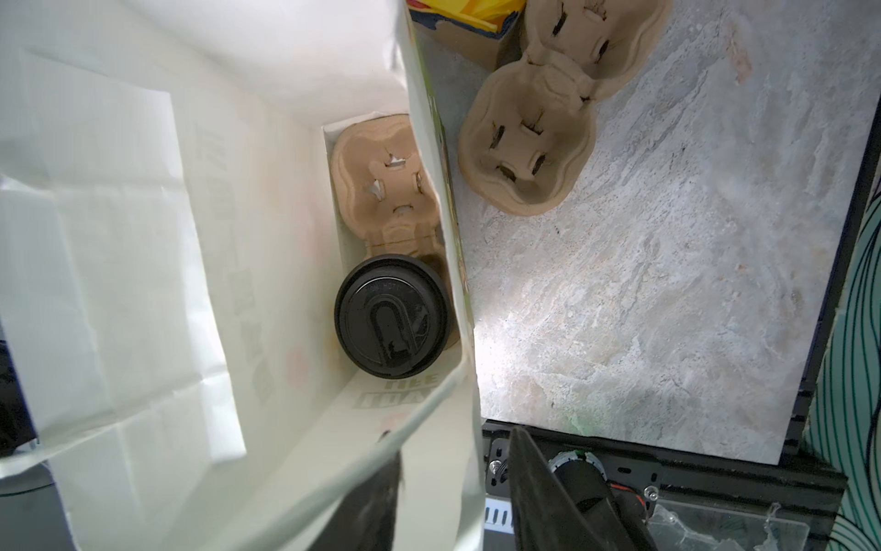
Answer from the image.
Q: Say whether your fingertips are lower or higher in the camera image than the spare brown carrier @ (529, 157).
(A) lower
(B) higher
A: (A) lower
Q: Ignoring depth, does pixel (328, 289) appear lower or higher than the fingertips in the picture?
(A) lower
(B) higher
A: (B) higher
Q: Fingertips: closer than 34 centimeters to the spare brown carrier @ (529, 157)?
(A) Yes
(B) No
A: (A) Yes
